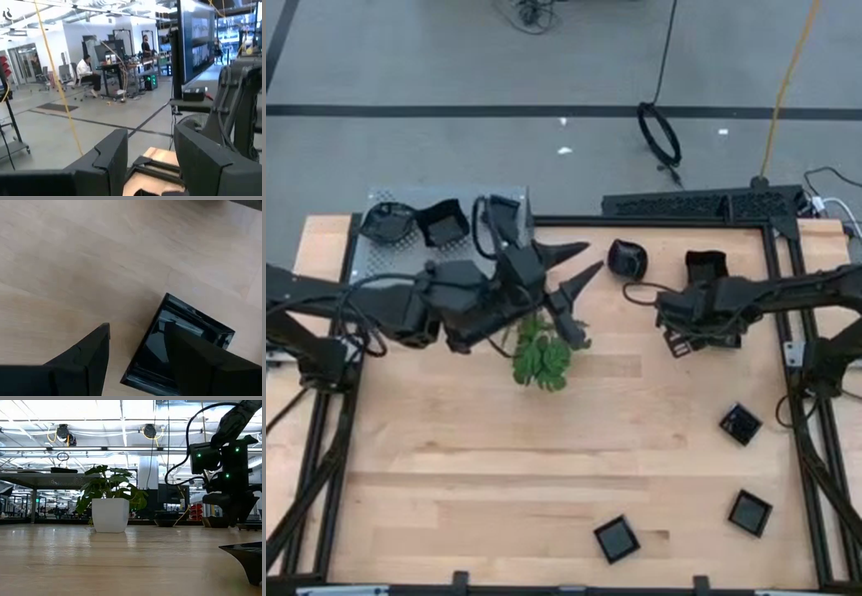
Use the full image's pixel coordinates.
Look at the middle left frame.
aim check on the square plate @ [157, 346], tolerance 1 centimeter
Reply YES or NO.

NO.

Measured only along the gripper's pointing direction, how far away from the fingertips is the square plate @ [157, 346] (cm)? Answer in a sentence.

Only counting the approach direction, the square plate @ [157, 346] is forward of the fingertip plane by 1.3 centimeters.

